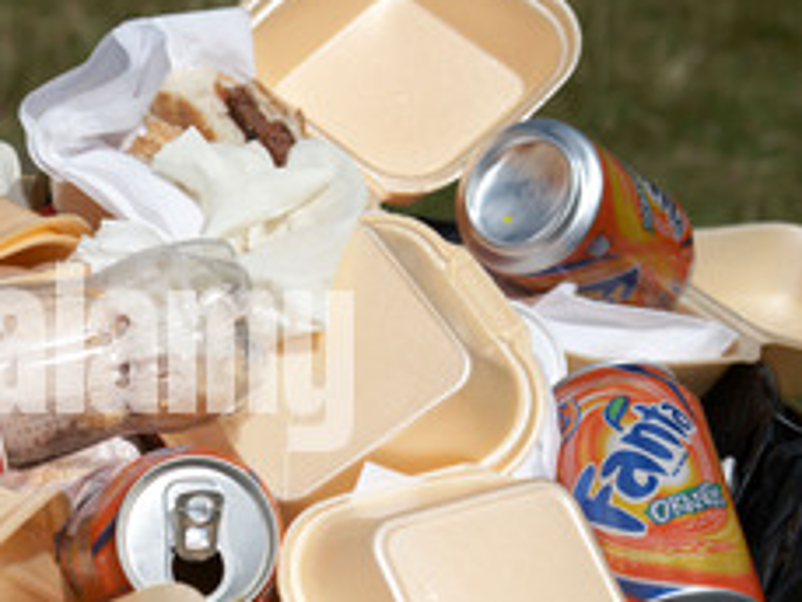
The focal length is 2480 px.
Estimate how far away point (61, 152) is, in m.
1.07
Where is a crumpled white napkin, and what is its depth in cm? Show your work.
Pixel: (194, 166)
Edge pixels: (64, 75), (334, 267)
Size in pixels = √((334 - 64)² + (267 - 75)²) = 331 px
Real size ≈ 13.9 cm
Depth = focal length · real size / size in pixels = 2480 · 13.9 / 331 = 104.1 cm
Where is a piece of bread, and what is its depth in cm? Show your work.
Pixel: (215, 113)
Edge pixels: (148, 110), (299, 117)
Size in pixels = √((299 - 148)² + (117 - 110)²) = 151 px
Real size ≈ 6.6 cm
Depth = focal length · real size / size in pixels = 2480 · 6.6 / 151 = 108.4 cm
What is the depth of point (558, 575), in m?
0.86
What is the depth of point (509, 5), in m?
1.17
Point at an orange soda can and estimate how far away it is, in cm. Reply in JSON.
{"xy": [656, 509], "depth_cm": 91.5}
